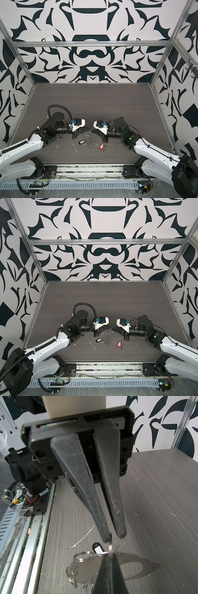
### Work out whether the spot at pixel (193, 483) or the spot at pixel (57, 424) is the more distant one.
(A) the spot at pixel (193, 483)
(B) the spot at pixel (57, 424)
A

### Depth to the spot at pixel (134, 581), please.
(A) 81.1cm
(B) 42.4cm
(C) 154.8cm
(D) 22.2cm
D

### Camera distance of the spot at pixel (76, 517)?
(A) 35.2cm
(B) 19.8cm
A

